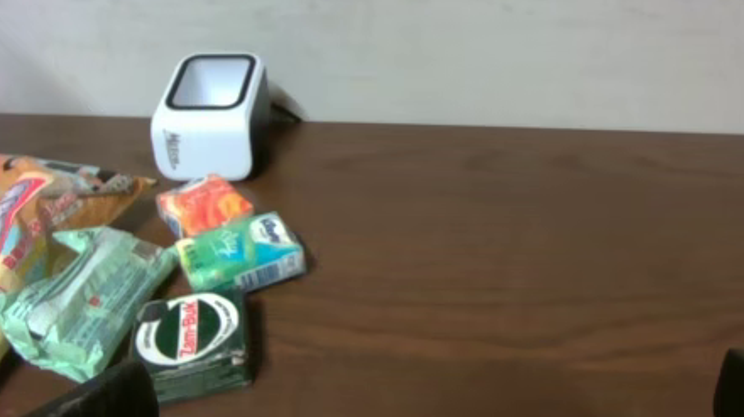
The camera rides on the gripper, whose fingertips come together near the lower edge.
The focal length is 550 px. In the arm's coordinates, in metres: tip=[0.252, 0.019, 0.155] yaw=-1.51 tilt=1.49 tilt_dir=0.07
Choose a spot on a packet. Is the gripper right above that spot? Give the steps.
Packet: pixel (65, 319)
Where the gripper would land: below the image
Offset right in the image ≈ -0.202 m
Offset up in the image ≈ 0.165 m
Image right, in the arm's axes = (cos(yaw), sin(yaw)) = (cos(-1.51), sin(-1.51)) = (0.061, -0.998)
Image up, in the arm's axes = (-sin(yaw), cos(yaw)) = (0.998, 0.061)
Move = offset right * image right + offset up * image up = -0.202 * (0.061, -0.998) + 0.165 * (0.998, 0.061) = (0.152, 0.212) m
Goal = tip + move = (0.252, 0.019) + (0.152, 0.212) = (0.404, 0.231) m
Distance to move = sqrt(0.152^2 + 0.212^2) = 0.261 m
Lined up (within 0.02 m)? 0.261 >= 0.02, so no
